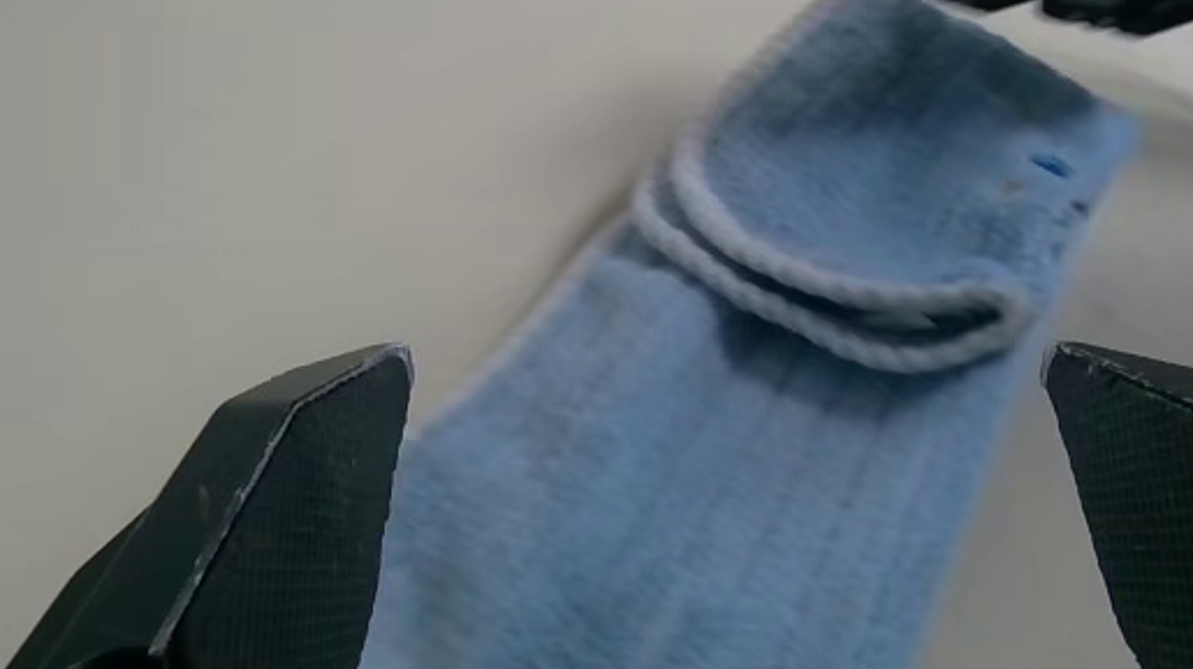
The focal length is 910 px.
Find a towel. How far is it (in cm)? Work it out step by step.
Position in the image: (672, 535)
Edge pixels: (492, 371), (949, 562)
Apparent span = sqrt((949 - 492)^2 + (562 - 371)^2) = 495 px
Physical span ≈ 10.4 cm
Depth = focal length * physical span / apparent span = 910 * 10.4 / 495 = 19.1 cm
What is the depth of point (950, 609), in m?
0.178
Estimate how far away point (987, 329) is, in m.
0.212
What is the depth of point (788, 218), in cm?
24.0
